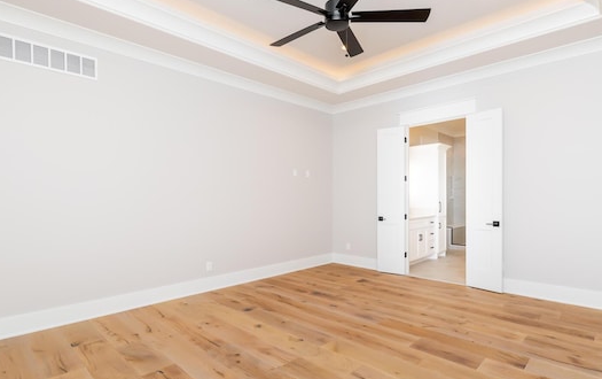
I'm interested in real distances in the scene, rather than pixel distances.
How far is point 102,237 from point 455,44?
4.81m

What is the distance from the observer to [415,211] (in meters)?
6.56

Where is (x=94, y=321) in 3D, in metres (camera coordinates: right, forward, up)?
(-2.15, 3.29, -1.37)

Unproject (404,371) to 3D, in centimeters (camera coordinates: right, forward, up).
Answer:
(75, 229, -132)

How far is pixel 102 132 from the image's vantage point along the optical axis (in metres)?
3.58

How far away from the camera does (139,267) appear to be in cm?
377

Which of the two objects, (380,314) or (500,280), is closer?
(380,314)

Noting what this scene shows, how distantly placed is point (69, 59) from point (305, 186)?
371 centimetres

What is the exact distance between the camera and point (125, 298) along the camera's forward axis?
11.9 feet

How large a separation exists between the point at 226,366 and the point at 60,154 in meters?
2.69

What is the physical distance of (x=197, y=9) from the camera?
3.65 meters

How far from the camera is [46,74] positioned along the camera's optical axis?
325 cm

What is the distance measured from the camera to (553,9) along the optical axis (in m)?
3.53

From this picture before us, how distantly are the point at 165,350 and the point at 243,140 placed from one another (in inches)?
122

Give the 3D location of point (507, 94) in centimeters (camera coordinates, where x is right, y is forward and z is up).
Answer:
(273, 435, 124)

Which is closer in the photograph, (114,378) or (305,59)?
(114,378)

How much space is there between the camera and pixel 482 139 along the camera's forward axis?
177 inches

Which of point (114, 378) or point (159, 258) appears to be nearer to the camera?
point (114, 378)

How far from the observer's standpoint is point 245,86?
4.96m

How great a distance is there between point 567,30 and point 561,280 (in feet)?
9.23

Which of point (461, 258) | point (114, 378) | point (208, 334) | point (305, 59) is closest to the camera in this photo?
point (114, 378)

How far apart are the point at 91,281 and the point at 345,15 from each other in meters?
3.64

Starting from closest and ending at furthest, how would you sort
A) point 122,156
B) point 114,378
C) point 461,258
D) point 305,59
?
point 114,378, point 122,156, point 305,59, point 461,258
